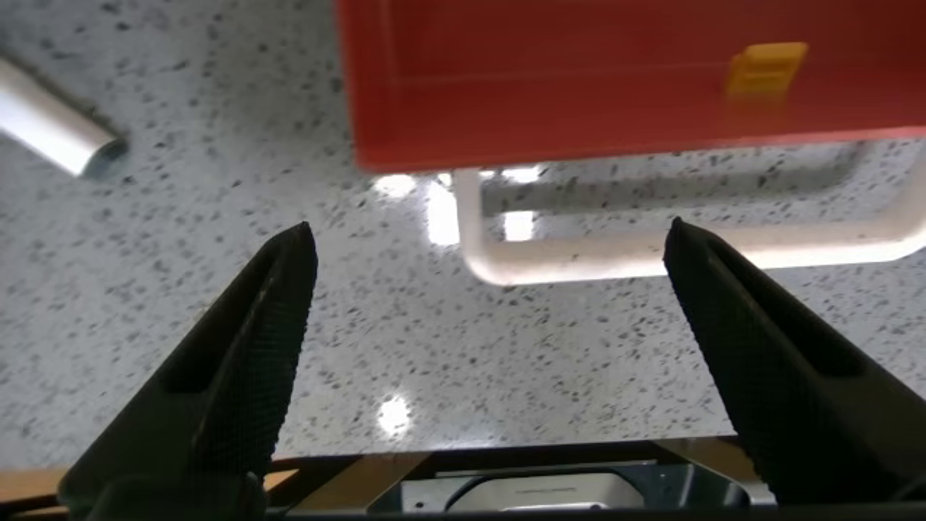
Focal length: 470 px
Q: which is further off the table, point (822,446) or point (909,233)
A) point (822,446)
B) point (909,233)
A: A)
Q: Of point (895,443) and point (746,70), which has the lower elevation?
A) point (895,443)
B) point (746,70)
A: B)
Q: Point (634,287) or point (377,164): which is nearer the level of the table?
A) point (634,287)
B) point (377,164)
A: A)
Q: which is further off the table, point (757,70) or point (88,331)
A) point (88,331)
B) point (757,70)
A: B)
